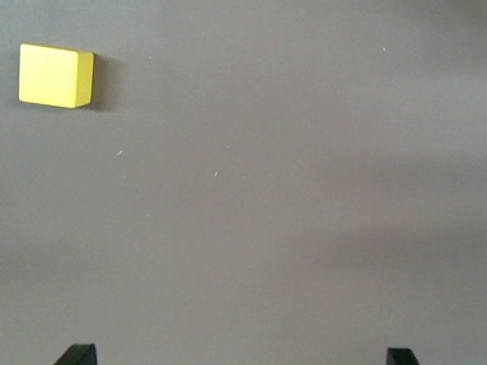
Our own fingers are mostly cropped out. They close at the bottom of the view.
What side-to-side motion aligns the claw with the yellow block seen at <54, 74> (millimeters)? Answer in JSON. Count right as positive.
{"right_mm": -182}
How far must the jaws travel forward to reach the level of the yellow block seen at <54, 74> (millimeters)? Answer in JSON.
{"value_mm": 278}
